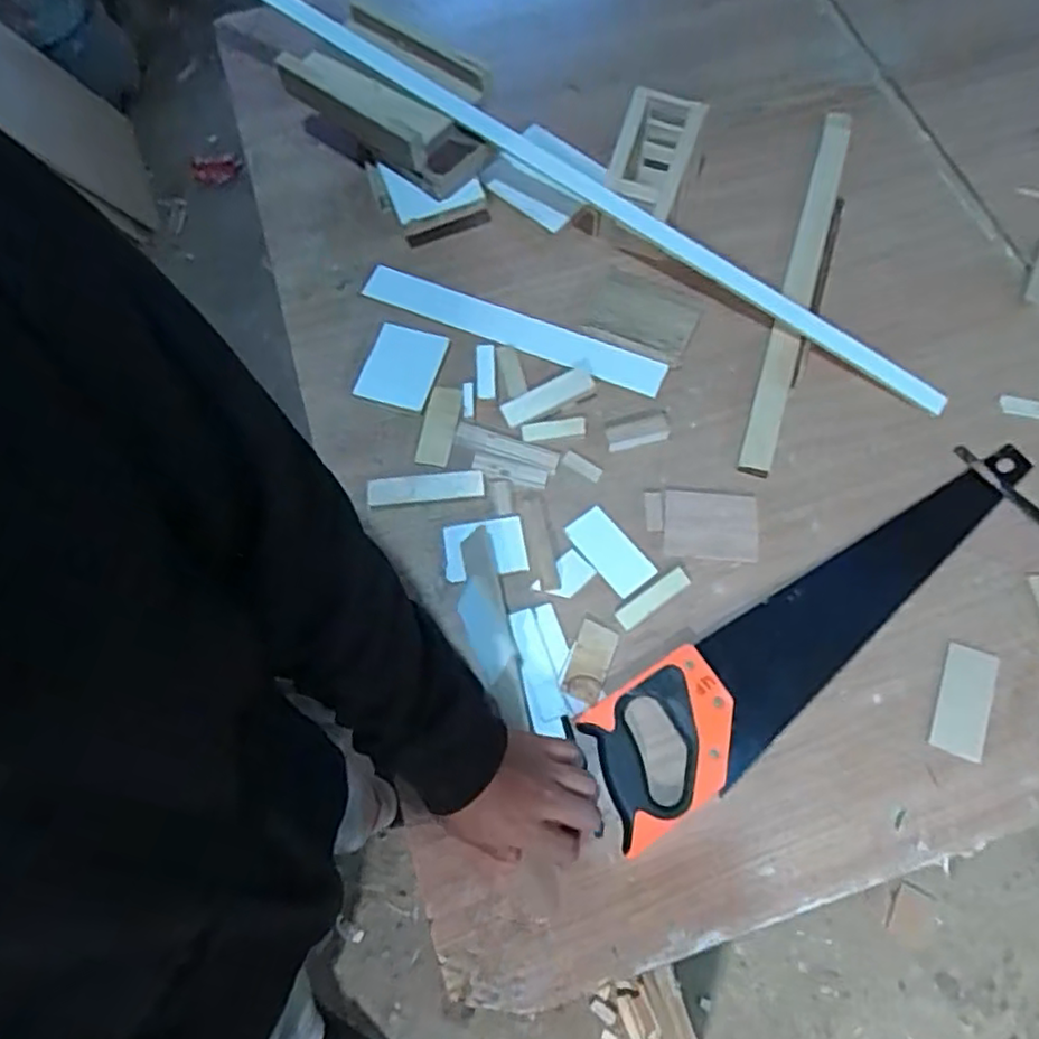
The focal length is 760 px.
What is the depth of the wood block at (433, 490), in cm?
73.3
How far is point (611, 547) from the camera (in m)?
0.712
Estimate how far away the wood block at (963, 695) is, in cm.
66.0
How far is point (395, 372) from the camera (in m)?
0.801
